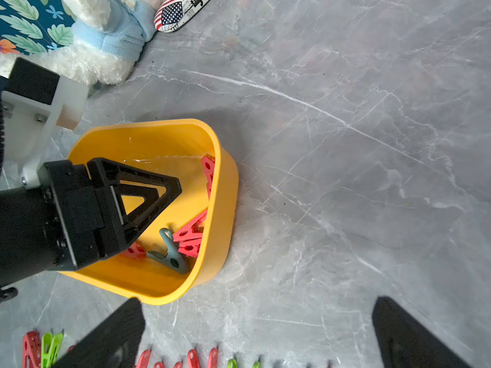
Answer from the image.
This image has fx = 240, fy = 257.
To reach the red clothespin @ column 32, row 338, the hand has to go left.
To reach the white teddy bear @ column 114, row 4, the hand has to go left.
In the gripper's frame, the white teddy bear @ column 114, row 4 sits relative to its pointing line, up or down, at 6 inches up.
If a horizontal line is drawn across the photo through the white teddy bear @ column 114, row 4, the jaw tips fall below it.
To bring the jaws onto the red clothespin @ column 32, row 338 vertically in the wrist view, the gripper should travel 10 inches down.
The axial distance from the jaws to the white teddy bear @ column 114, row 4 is 13 inches.
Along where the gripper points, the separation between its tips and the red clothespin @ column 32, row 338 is 5 inches.
